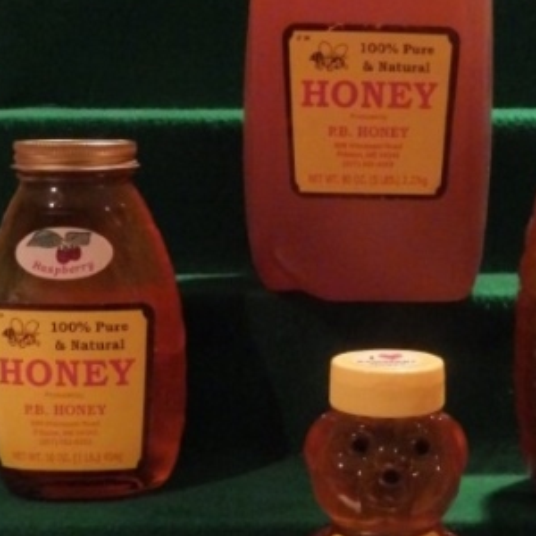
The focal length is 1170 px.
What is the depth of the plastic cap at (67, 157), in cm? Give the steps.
Opposite edges: (12, 156), (137, 153)
Physical size ≈ 5.0 cm
Size in the image = √((137 - 12)² + (156 - 153)²) = 125 px
Distance from the camera = focal length · physical size / size in the image = 1170 · 5.0 / 125 = 46.8 cm
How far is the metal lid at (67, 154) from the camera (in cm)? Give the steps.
Opposite edges: (12, 157), (136, 153)
Physical size ≈ 5.0 cm
Size in the image = √((136 - 12)² + (157 - 153)²) = 124 px
Distance from the camera = focal length · physical size / size in the image = 1170 · 5.0 / 124 = 47.2 cm
